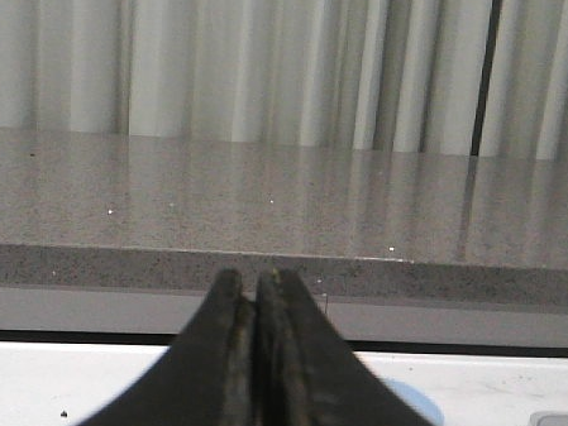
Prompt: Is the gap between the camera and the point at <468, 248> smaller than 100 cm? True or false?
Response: True.

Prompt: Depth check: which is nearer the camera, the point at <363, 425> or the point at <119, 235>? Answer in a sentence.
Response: I'd say the point at <363, 425>.

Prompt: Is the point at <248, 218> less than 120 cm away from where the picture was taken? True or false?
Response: True.

